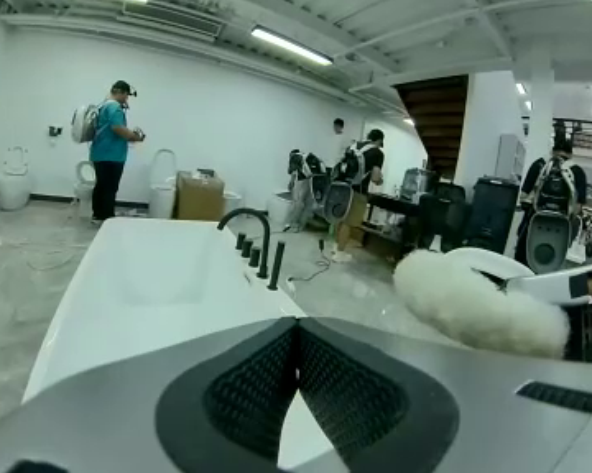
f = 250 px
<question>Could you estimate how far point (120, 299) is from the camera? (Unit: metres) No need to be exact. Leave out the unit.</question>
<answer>1.2</answer>
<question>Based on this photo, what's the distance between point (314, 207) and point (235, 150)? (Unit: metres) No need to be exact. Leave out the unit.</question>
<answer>1.6</answer>
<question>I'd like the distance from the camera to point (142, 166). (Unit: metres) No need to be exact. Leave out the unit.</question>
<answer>3.1</answer>
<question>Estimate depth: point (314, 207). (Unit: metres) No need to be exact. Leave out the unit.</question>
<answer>3.7</answer>
